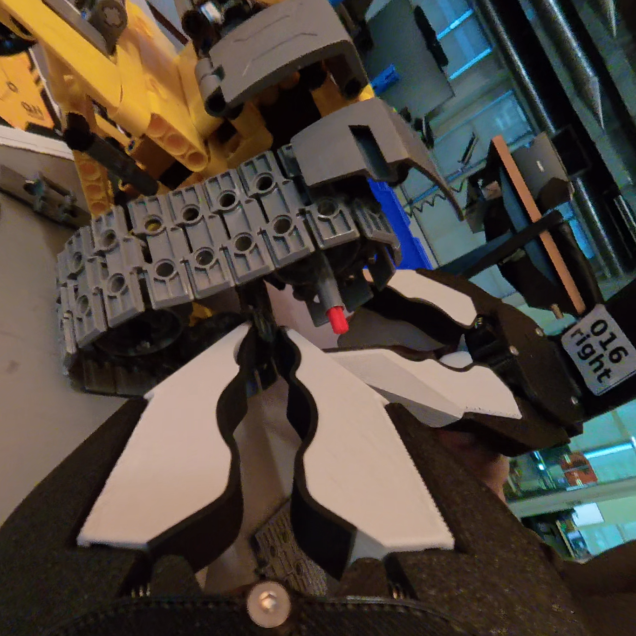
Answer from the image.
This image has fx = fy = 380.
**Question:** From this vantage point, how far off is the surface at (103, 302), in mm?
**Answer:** Roughly 109mm.

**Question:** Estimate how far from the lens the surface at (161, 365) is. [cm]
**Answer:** 14.4cm from the camera.

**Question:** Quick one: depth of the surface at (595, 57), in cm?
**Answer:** About 438.5cm.

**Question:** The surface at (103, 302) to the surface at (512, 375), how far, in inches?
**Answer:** They're about 7.3in apart.

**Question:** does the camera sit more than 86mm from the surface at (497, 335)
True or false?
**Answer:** True.

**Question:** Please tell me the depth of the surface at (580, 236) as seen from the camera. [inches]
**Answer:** 215.2in.

